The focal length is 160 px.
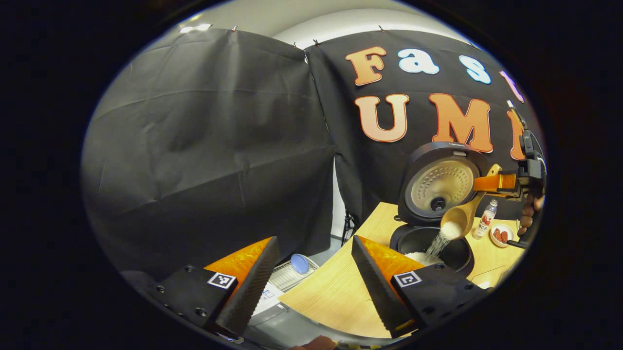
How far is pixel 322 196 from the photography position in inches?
44.92

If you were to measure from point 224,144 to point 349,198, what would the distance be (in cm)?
101.9

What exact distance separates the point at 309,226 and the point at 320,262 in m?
0.620

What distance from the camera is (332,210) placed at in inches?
53.65

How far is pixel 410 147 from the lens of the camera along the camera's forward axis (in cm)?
72.4

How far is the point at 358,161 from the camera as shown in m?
1.087

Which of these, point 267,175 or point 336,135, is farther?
point 336,135

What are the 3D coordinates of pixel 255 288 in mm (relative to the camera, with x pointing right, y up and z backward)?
(-37, -81, -71)

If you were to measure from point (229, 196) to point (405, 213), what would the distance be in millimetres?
599

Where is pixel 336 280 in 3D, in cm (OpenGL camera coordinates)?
(7.2, -35.5, -36.9)

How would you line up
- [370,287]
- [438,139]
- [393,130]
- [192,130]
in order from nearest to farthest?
[370,287] < [192,130] < [438,139] < [393,130]

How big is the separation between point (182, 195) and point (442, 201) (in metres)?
0.771

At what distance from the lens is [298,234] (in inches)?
40.41

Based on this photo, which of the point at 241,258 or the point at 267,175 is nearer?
the point at 241,258

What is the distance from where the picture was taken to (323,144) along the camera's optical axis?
102.9 centimetres

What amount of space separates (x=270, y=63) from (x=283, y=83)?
176mm

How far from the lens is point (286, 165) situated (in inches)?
30.14

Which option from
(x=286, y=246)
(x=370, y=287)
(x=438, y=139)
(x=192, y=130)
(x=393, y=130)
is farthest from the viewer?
(x=286, y=246)

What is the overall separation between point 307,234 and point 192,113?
45.20 inches

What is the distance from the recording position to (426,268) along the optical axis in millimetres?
61

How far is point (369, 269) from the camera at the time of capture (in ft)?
0.293

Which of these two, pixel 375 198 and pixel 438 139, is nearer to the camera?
pixel 438 139

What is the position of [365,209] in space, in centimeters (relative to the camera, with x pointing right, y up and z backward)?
(45.3, -32.0, -125.2)
